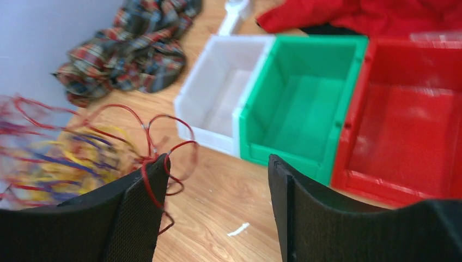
Are the fingertips left or right of the green bin at (296, 107) from this viewpoint?
A: left B: right
A
To end up at the red bin at (398, 166), should the green bin at (296, 107) be nudged left or right?
A: left B: right
B
quick one: does the white bin at (211, 100) move right or left to get to the red bin at (398, 166)?
A: left B: right
B
Toward the red bin at (398, 166), does the green bin at (296, 107) need to move up or down in the image?
A: down B: up
A
in the photo, does the red bin at (398, 166) have to go down or up to get to the white bin at (211, 100)?
A: up B: down
A
Suppose the red bin at (398, 166) doesn't move. Would the white bin at (211, 100) have to travel farther from the camera or closer to the camera to reach it?
A: farther B: closer
B
